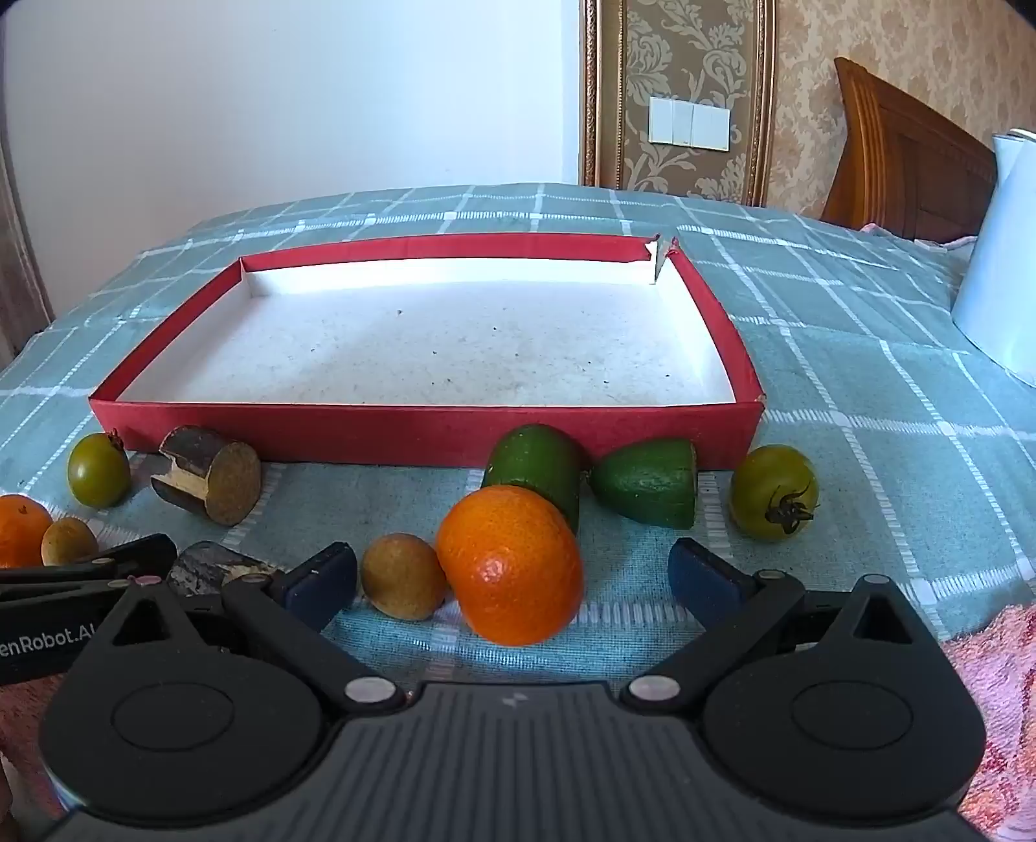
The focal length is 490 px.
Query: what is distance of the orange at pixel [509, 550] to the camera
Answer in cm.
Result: 11.4 centimeters
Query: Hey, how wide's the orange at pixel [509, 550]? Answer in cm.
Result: 3.4 centimeters
